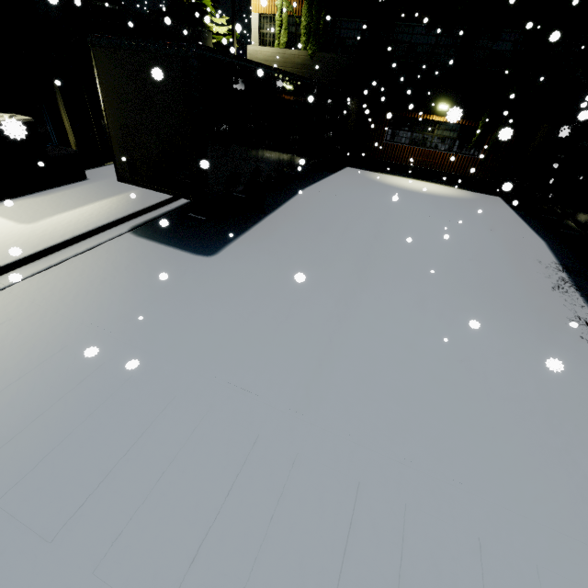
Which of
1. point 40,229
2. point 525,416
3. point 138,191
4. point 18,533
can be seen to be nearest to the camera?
point 18,533

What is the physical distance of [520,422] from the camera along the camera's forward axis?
461 centimetres

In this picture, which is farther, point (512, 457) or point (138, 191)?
point (138, 191)

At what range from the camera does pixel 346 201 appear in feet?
39.4

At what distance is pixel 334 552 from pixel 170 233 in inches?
315

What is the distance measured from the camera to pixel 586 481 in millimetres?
3971

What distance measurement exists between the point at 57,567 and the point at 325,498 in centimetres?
276

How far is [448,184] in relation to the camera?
18.9m

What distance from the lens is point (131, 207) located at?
29.3 ft

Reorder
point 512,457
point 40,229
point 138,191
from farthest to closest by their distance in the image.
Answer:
1. point 138,191
2. point 40,229
3. point 512,457

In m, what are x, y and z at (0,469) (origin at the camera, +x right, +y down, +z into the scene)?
(-3.45, 2.05, 3.45)

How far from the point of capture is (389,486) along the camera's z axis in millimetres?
3693

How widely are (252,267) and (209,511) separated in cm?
514

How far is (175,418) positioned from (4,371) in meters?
2.82

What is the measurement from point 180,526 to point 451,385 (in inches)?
175

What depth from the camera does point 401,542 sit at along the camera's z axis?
128 inches

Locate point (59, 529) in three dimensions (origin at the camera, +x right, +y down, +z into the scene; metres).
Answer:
(-2.45, 2.46, 3.07)

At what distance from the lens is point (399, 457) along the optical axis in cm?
399

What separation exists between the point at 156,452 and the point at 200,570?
1370 millimetres

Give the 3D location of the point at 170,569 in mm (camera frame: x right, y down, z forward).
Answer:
(-1223, 2724, 2910)

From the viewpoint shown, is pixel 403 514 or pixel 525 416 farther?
pixel 525 416

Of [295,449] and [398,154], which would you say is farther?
[398,154]

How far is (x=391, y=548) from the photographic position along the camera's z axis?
10.5 ft
